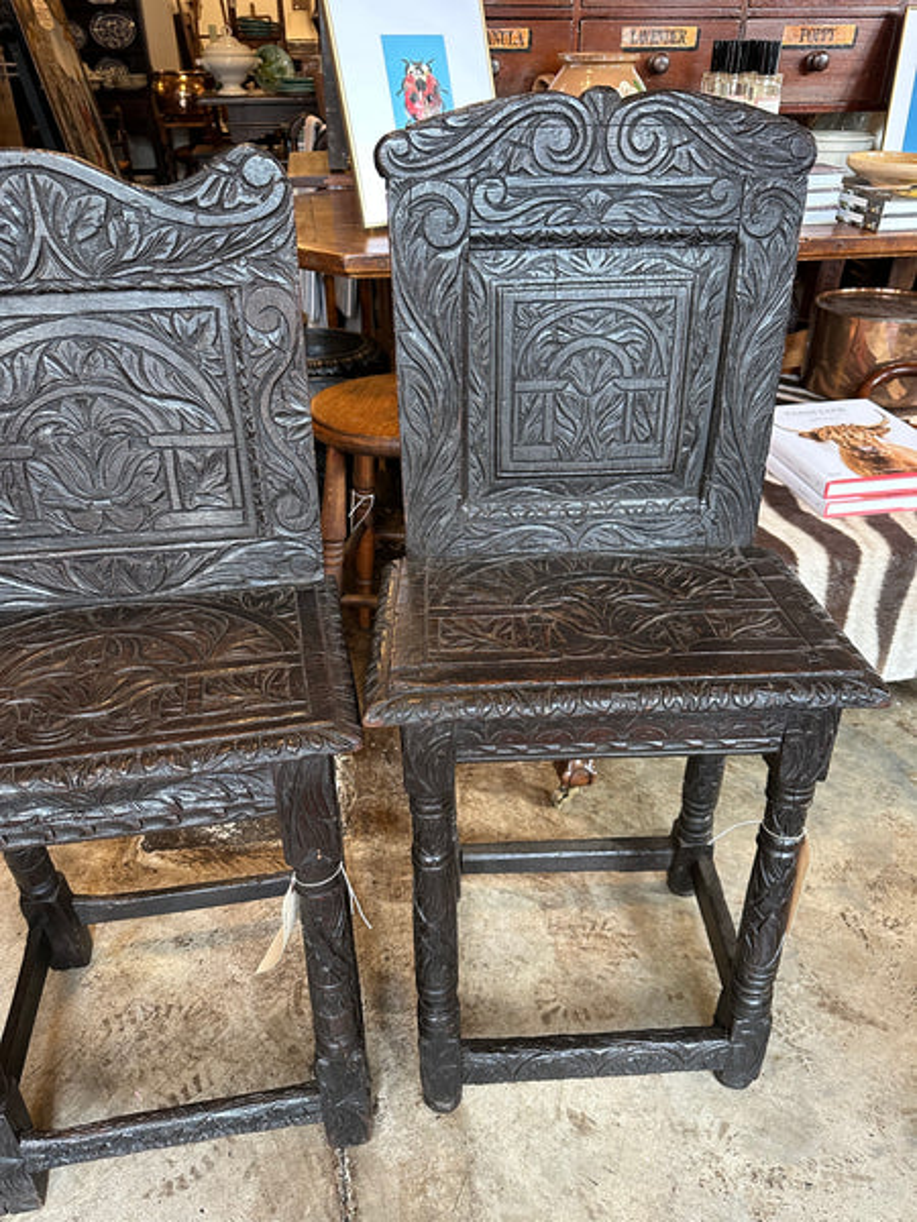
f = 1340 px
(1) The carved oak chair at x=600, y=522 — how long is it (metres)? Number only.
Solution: 1.0
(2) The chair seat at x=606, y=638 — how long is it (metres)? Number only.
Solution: 0.5
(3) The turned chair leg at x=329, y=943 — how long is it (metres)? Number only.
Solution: 0.4
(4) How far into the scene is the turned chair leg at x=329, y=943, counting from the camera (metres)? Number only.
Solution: 1.3
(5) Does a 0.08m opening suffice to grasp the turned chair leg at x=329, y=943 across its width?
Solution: Yes.
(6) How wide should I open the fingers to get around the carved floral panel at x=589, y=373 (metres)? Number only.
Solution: 0.3
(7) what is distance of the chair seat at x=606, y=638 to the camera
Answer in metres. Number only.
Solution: 1.3
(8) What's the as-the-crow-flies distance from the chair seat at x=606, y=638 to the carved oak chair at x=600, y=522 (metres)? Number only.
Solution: 0.2
